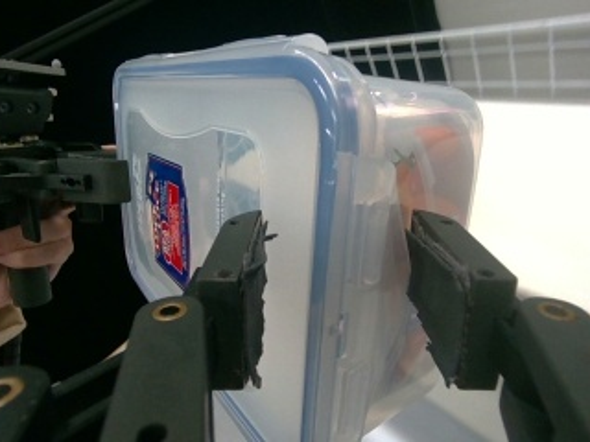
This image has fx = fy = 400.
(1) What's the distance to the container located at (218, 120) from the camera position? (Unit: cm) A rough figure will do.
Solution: Roughly 15 centimeters.
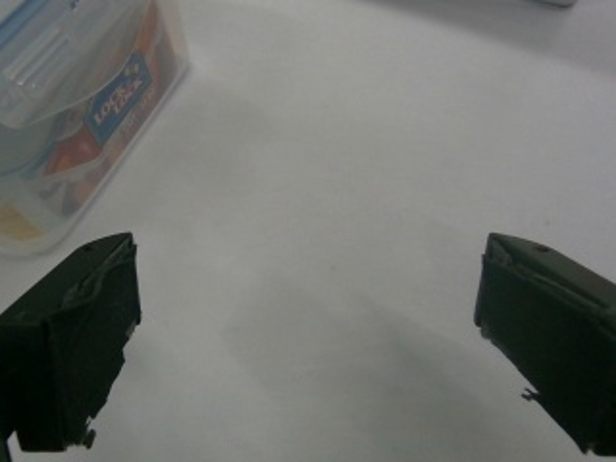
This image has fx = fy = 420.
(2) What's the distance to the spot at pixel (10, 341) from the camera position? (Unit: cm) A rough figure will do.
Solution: Roughly 6 centimeters.
